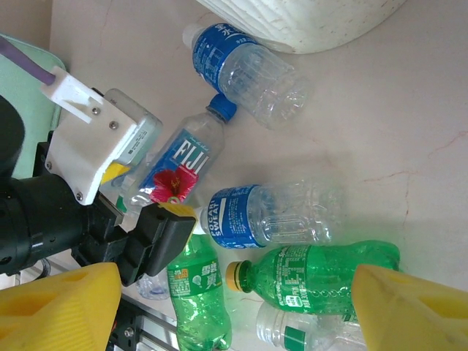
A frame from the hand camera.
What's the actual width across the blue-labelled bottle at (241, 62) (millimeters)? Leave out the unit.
57

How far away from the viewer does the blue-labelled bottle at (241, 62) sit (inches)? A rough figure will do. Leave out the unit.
11

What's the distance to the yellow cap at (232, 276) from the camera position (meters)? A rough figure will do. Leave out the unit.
0.29

